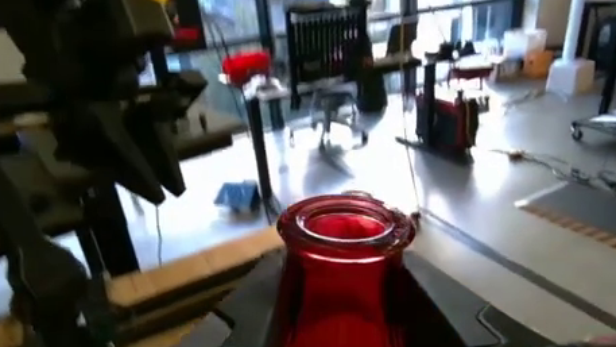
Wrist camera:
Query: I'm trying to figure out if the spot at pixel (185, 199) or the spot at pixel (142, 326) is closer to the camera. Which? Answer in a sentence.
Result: Comparing the spot at pixel (185, 199) with the spot at pixel (142, 326), the nearer to the camera is the spot at pixel (142, 326).
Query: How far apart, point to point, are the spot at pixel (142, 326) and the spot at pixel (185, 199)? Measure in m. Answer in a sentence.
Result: Measured in 3D, the distance from the spot at pixel (142, 326) to the spot at pixel (185, 199) is 2.38 m.
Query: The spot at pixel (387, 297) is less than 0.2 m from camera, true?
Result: yes
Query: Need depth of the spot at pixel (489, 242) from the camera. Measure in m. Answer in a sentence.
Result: From the look of it, the spot at pixel (489, 242) is 2.22 m from the camera.
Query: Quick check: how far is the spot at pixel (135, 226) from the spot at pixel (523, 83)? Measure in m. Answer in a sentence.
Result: Measured in 3D, the distance from the spot at pixel (135, 226) to the spot at pixel (523, 83) is 4.18 m.
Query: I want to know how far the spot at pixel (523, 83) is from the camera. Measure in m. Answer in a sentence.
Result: The camera sees the spot at pixel (523, 83) at a depth of 4.77 m.
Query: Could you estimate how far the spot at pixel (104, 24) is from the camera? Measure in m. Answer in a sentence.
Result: From the look of it, the spot at pixel (104, 24) is 0.29 m from the camera.
